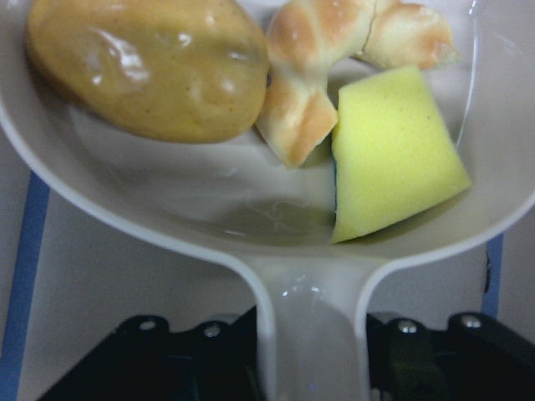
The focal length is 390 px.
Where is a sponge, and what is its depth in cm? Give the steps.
Location: (399, 166)
Edges: (349, 84), (404, 218)
Apparent size = √((404 - 349)² + (218 - 84)²) = 145 px
Actual size ≈ 6.6 cm
Distance from the camera = focal length · actual size / apparent size = 390 · 6.6 / 145 = 17.8 cm
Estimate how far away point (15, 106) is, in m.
0.129
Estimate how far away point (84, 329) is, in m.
0.185
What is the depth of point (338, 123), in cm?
17.8
